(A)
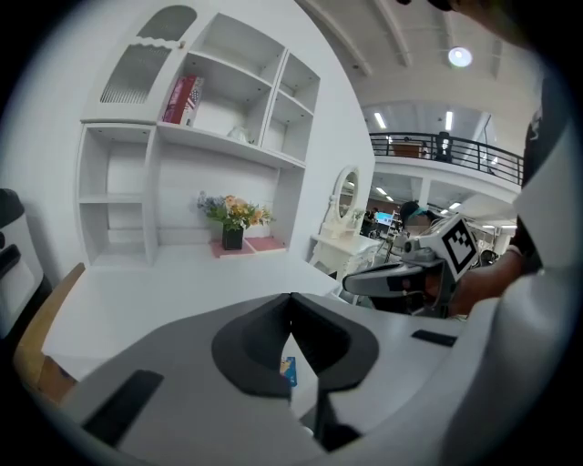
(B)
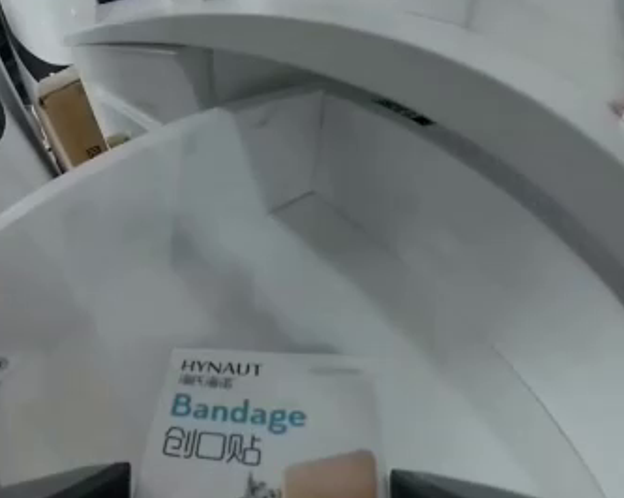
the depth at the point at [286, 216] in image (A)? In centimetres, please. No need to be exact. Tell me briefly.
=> Approximately 85 centimeters.
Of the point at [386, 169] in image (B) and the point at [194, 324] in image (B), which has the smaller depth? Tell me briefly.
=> Going with the point at [194, 324] in image (B).
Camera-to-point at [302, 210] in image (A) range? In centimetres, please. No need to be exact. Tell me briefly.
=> 117 centimeters.
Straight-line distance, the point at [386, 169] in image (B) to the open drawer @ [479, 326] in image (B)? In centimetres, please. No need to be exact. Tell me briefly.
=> Best guess: 10 centimeters.
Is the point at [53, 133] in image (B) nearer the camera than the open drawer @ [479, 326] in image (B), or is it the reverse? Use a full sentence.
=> It looks like the open drawer @ [479, 326] in image (B) is nearer.
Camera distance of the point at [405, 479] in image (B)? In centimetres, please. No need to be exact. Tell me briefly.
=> Maybe 7 centimeters.
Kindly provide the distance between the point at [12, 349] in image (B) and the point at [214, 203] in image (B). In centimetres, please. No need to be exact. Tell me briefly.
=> ~15 centimeters
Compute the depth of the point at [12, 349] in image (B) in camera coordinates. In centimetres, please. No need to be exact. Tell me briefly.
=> 10 centimeters from the camera.
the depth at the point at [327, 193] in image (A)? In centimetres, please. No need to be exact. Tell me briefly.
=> The point at [327, 193] in image (A) sits about 134 centimeters away.
